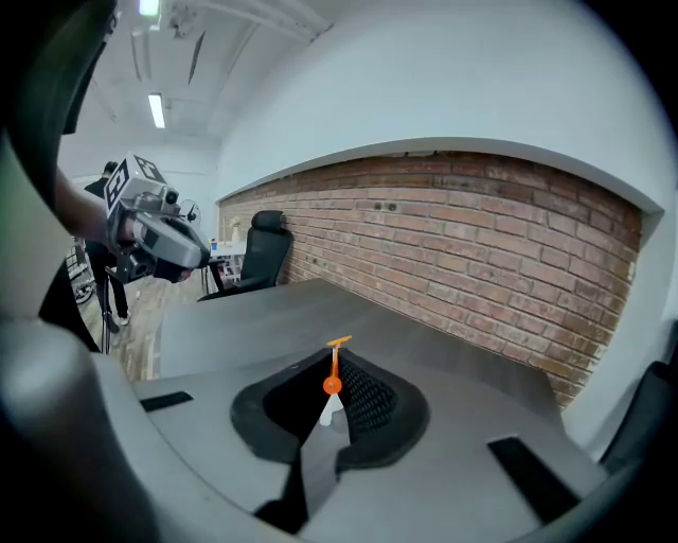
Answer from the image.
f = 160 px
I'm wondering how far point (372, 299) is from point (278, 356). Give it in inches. 20.2 in
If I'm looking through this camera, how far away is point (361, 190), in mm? 733 mm
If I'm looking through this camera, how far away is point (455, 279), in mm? 510 mm
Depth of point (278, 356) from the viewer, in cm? 36.7 cm
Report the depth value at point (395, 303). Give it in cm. 67.9 cm
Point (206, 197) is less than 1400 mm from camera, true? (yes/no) no
